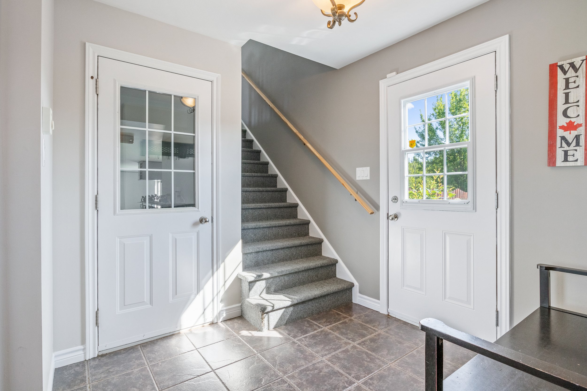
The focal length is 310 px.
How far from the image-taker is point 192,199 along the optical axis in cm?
246

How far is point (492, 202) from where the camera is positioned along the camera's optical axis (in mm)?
2053

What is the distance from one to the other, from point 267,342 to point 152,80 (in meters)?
2.10

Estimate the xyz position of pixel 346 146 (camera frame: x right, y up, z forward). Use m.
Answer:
(0.53, 0.50, 3.07)

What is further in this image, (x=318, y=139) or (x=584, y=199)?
(x=318, y=139)

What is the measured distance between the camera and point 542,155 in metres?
1.83

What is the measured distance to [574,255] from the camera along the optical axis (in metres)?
1.72

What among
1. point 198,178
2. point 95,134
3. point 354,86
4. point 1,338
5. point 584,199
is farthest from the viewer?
point 354,86

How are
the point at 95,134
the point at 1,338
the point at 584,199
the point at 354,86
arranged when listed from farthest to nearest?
the point at 354,86, the point at 95,134, the point at 584,199, the point at 1,338

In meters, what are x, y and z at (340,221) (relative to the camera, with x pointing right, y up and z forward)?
(0.49, -0.27, 3.16)

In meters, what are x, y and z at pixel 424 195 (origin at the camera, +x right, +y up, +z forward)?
(1.04, 0.00, 2.44)

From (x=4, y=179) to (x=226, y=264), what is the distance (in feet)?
5.24

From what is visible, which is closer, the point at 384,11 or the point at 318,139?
the point at 384,11

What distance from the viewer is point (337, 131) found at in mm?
3162

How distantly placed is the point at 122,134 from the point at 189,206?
0.70m

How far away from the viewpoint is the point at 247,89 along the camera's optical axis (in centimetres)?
482

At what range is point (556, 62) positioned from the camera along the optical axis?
1.78 metres

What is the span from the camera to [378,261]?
9.17 feet

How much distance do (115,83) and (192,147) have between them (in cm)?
67

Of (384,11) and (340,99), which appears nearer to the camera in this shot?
(384,11)

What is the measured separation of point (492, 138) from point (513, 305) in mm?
1098

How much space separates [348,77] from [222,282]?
7.48 feet

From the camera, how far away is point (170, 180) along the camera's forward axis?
7.70 ft
